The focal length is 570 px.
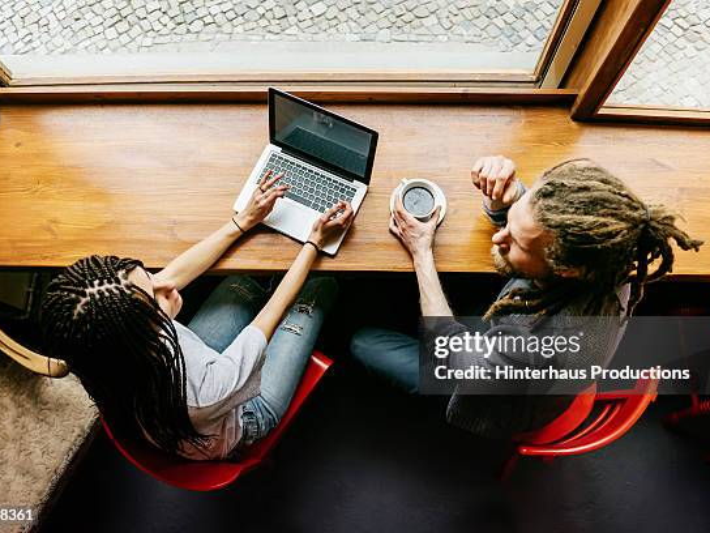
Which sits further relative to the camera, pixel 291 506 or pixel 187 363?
pixel 291 506

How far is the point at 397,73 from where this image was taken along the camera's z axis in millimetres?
1731

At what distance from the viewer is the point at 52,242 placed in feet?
5.06

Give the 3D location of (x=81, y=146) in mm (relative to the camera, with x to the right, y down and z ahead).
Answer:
(-812, -355, 1668)

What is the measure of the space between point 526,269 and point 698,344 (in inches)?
35.7

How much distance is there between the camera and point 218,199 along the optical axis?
1.60 meters

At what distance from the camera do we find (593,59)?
5.04 feet

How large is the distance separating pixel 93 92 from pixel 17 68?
30 centimetres

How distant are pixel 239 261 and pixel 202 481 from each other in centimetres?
56

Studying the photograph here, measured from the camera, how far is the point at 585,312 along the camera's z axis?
1.26 m

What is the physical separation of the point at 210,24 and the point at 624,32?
1.20 meters

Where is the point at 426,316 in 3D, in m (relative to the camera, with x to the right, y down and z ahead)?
(0.19, 0.13, 1.48)

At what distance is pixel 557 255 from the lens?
1.20 m

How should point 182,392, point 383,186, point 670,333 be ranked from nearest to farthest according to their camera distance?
point 182,392
point 383,186
point 670,333

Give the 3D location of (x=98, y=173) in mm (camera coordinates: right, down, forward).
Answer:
(-745, -271, 1632)

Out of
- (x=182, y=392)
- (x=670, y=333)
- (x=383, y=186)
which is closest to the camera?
(x=182, y=392)

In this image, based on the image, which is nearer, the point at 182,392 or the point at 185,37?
the point at 182,392

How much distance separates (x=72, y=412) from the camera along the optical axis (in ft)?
5.33

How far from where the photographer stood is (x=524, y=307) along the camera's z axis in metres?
1.36

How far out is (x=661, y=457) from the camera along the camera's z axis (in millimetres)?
2072

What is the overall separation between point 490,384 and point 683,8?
109 centimetres

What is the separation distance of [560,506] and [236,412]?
51.2 inches

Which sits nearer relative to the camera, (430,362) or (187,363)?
(187,363)
